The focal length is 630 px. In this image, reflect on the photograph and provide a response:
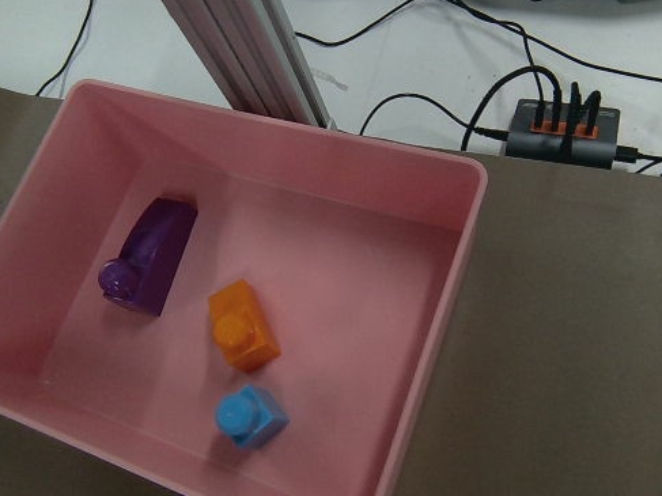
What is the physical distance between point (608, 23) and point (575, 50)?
4.5 cm

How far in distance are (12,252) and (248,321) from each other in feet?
0.605

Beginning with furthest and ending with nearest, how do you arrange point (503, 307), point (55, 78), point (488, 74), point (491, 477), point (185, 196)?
point (55, 78), point (488, 74), point (185, 196), point (503, 307), point (491, 477)

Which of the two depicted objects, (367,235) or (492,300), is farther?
(367,235)

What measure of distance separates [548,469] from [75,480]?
34.6cm

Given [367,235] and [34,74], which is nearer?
[367,235]

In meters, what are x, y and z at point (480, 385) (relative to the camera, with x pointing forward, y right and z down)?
(0.434, 0.104, 0.095)

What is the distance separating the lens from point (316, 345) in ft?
1.538

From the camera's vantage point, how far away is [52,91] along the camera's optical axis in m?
0.785

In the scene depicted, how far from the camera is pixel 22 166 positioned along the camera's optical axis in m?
0.609

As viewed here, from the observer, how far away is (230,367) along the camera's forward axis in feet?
1.572

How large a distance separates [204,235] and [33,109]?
0.252m

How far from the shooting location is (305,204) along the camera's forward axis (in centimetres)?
51.4

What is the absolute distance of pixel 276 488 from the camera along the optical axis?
43.9 centimetres

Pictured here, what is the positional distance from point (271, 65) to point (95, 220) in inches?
8.74

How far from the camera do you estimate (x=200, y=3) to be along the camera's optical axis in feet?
1.215

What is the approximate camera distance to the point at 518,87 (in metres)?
0.631

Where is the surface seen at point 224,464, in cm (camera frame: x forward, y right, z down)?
(45.4, -7.7, 15.6)

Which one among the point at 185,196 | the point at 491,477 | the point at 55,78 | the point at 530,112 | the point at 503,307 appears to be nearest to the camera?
the point at 491,477

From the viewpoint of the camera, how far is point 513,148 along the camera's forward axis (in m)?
0.576

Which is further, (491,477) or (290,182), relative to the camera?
(290,182)

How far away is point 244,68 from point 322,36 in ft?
1.046

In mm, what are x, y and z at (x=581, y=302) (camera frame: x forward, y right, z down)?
(438, 176, 38)
